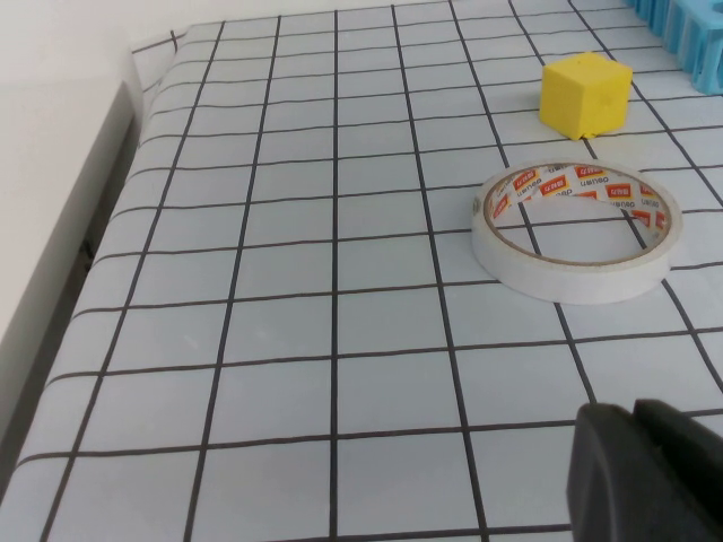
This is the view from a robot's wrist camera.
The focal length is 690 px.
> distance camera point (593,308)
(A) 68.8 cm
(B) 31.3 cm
(B)
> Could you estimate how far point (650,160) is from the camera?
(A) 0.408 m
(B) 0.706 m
(A)
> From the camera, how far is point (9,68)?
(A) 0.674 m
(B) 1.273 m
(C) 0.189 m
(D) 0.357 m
(A)
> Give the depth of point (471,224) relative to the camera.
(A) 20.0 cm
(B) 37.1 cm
(B)
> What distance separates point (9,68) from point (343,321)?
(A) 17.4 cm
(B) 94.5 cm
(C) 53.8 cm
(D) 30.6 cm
(C)
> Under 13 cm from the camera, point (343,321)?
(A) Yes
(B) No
(B)
